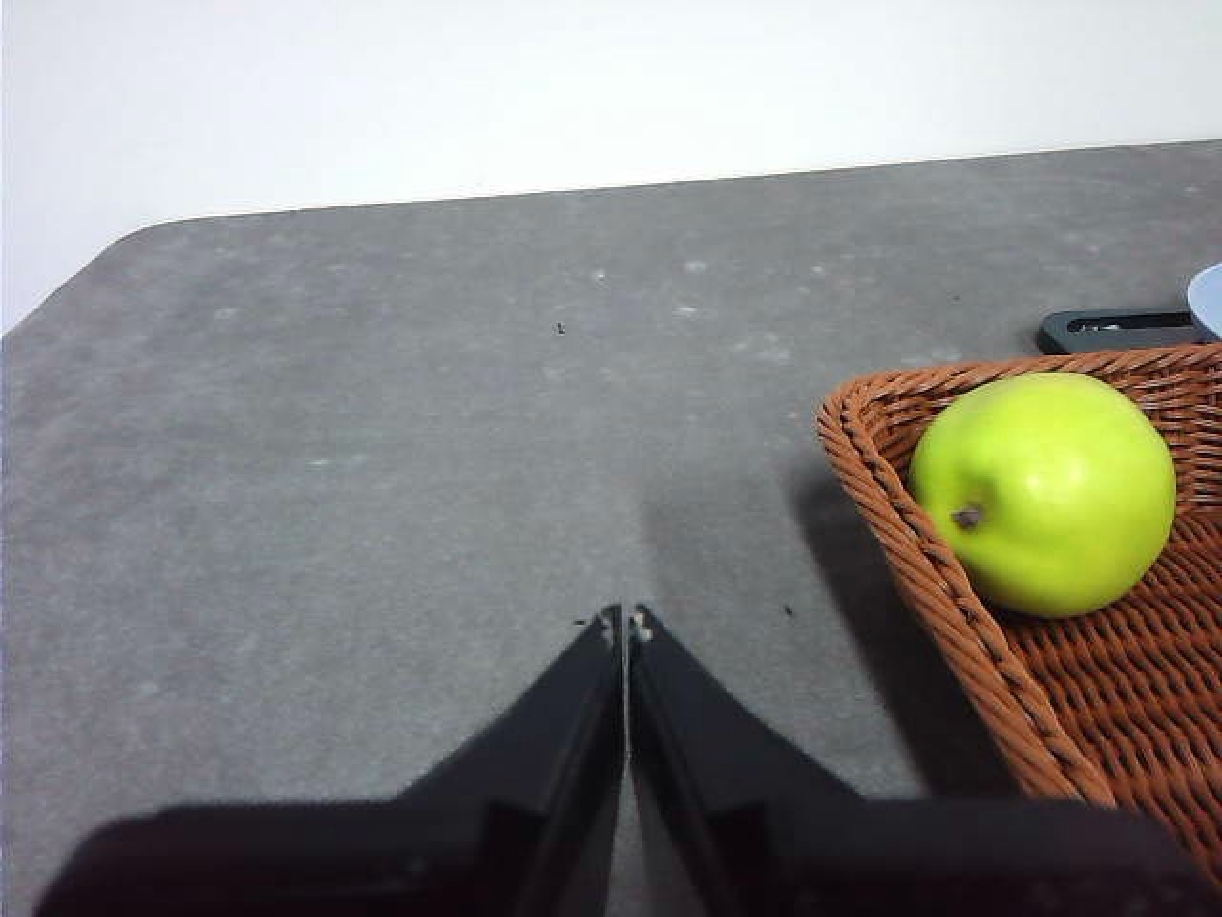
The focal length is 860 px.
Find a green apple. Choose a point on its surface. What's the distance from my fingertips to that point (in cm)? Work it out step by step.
Where the fingertips would meet: pixel (624, 634), depth ≈ 13.3 cm
Green apple: pixel (1041, 476), depth ≈ 23.5 cm
Forward = object depth - fingertip depth = 23.5 - 13.3 = 10.2 cm
Right of the fingertips ≈ 11.3 cm
Down from the fingertips ≈ -2.2 cm
Total distance = √(forward² + right² + down²) = √(10.2² + 11.3² + (-2.2)²) = 15.4 cm
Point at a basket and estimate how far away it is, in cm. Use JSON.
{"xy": [1100, 705], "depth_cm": 24.4}
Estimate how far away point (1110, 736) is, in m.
0.23
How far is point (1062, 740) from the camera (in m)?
0.18
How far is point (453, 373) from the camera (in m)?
0.46
